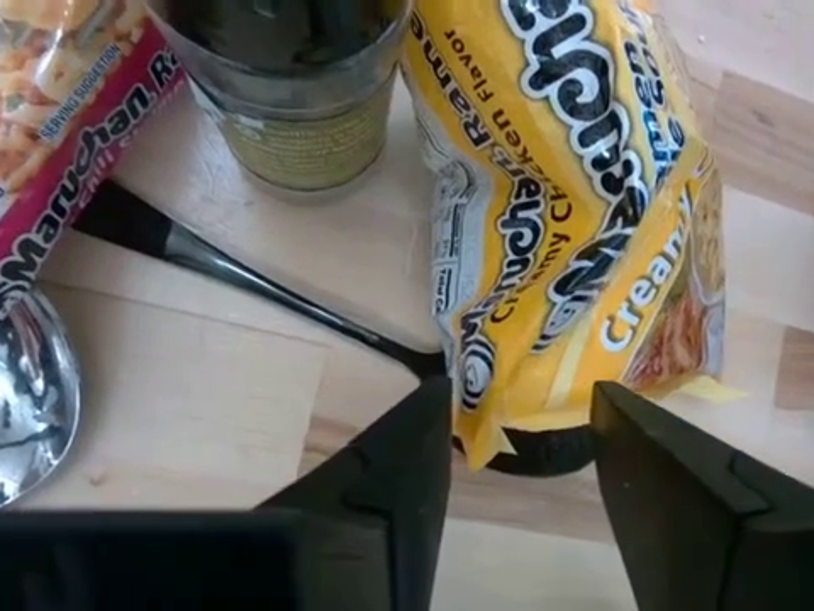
Taken left-right from the claw, the yellow noodle pack located at (584,221) is located 1.1 centimeters to the right.
For the arm to point straight at the yellow noodle pack located at (584,221), its up/down shift in the gripper's own frame is 3.4 centimeters up.
Along the gripper's pointing direction, the yellow noodle pack located at (584,221) lies ahead of the fingertips by 1.0 centimeters.
